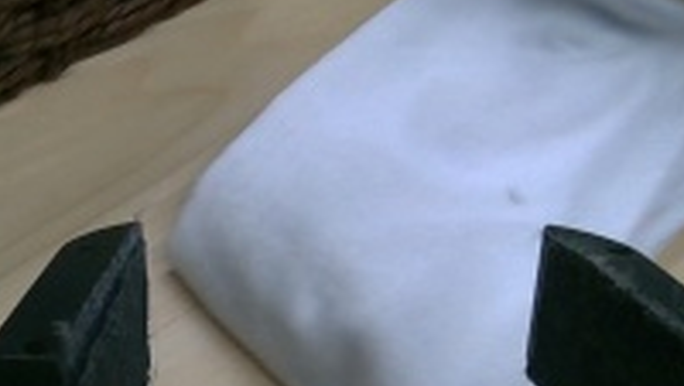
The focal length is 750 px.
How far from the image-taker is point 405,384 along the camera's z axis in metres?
0.132

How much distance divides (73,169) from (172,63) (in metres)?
0.046

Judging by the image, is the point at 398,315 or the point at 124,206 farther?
the point at 124,206

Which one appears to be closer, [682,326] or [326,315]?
[682,326]

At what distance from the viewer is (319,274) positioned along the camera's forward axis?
5.78 inches

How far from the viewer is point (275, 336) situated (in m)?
0.148

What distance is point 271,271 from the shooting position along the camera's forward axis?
0.148 meters

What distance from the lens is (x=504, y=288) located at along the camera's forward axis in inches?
5.71

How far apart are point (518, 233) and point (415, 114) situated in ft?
0.126

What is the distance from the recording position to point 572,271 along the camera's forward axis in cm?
9.2

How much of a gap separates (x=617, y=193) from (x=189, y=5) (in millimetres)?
127

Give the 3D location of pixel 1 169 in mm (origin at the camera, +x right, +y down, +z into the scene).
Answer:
(-80, -6, 168)

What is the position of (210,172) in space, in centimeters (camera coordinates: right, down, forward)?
(-2.8, -0.4, 15.7)

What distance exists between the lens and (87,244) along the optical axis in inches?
3.54

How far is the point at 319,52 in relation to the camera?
21.9cm

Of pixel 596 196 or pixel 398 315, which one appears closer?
pixel 398 315

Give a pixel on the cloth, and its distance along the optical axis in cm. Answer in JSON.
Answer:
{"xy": [442, 247], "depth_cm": 15.1}

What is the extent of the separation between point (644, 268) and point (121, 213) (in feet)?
0.388
